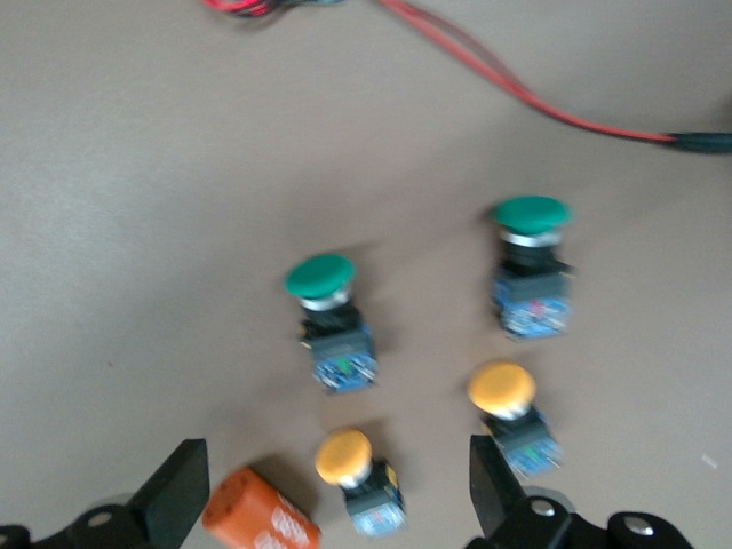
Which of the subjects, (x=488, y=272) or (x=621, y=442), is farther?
(x=621, y=442)

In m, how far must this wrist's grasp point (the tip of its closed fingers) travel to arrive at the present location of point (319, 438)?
0.16

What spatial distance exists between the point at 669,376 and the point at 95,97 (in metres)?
0.40

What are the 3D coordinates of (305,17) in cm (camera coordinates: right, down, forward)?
(-3.1, -12.6, 21.2)

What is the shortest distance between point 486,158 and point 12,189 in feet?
0.84

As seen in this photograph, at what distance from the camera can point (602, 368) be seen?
0.31m

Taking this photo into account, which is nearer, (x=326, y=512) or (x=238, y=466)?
(x=238, y=466)

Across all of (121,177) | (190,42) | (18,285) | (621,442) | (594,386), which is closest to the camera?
(190,42)

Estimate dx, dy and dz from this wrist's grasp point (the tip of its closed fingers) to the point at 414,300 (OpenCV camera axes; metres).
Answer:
(0.038, -0.049, 0.113)

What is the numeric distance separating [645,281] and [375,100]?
204 mm

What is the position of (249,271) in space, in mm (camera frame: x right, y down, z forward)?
(-71, -5, 262)

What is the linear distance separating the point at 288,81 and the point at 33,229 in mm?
164

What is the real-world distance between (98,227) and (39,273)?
0.158 ft

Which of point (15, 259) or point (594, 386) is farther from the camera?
point (594, 386)

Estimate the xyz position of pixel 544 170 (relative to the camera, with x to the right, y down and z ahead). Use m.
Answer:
(0.099, -0.061, 0.249)

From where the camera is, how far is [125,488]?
32.3 cm

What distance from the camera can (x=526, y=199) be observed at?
0.25m

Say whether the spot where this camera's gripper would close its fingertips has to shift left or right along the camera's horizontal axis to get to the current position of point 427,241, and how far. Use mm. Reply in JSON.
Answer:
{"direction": "right", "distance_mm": 44}

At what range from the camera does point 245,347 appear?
28.2cm

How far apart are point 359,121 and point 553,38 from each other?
10.6cm

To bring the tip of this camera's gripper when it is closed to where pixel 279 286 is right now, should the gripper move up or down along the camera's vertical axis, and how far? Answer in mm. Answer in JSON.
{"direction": "up", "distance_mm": 58}

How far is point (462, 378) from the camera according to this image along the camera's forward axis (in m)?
0.30

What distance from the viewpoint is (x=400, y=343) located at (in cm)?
28.9

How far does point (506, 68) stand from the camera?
22.6cm

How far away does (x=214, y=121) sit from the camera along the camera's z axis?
0.747 ft

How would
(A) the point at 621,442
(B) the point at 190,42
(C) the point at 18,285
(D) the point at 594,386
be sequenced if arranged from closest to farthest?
1. (B) the point at 190,42
2. (C) the point at 18,285
3. (D) the point at 594,386
4. (A) the point at 621,442

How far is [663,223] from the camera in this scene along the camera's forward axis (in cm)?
26.5
